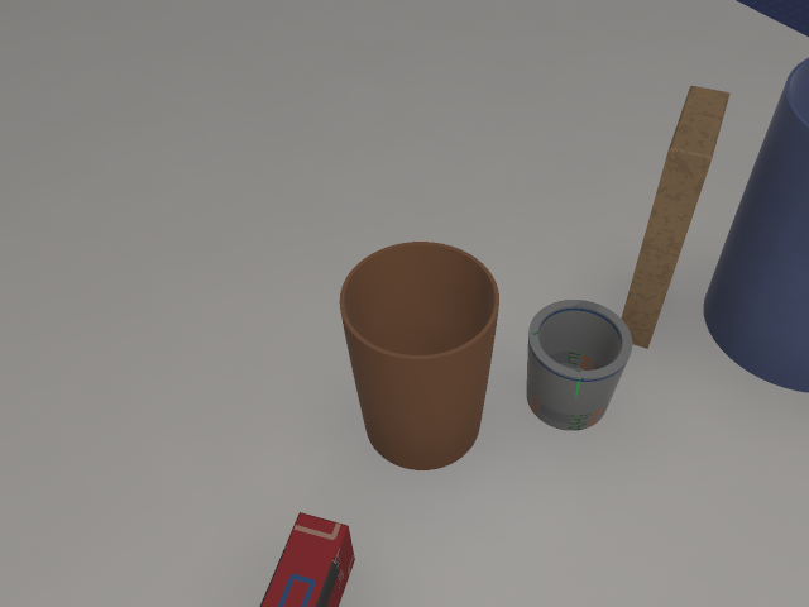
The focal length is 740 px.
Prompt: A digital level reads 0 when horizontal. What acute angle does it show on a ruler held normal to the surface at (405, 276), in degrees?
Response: 2

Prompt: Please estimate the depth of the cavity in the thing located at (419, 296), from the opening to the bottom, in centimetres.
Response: 7.5

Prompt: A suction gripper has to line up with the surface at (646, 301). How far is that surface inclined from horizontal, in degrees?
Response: 90

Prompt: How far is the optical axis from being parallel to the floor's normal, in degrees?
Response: 42

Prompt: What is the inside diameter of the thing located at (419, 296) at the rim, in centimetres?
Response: 5.2

